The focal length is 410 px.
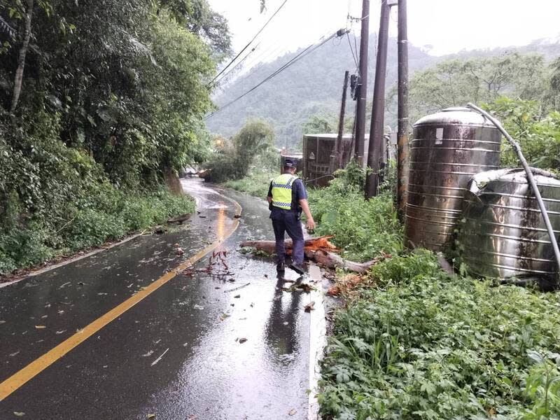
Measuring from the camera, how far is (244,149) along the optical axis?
40.8 metres

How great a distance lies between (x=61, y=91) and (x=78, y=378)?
8.44 meters

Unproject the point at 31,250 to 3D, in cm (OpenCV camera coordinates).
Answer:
(-434, 70, 712)

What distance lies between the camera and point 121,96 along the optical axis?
11.5m

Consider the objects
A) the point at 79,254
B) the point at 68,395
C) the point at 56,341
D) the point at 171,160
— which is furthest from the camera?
the point at 171,160

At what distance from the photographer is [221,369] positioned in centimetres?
374

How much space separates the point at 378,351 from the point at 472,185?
3.60 m

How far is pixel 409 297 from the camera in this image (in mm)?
4855

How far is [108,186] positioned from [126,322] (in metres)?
7.24

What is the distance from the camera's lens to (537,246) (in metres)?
5.40

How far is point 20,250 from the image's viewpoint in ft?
22.9

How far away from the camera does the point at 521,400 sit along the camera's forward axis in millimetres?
3055

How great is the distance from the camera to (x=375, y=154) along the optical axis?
12141 mm

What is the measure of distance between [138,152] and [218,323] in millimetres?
9170

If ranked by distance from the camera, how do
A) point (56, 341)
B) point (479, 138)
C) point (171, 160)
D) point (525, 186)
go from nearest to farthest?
1. point (56, 341)
2. point (525, 186)
3. point (479, 138)
4. point (171, 160)

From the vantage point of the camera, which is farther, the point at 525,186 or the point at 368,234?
the point at 368,234

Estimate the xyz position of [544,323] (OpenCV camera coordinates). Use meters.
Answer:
(2.48, 1.07, 3.82)

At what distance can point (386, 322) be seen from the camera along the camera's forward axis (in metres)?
4.13

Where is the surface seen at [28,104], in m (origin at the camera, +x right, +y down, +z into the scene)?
(-5.22, -2.19, 8.45)

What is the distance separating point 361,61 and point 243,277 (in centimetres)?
1154

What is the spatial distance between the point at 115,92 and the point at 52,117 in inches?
106

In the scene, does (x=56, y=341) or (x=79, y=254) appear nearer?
(x=56, y=341)

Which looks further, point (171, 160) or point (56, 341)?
point (171, 160)
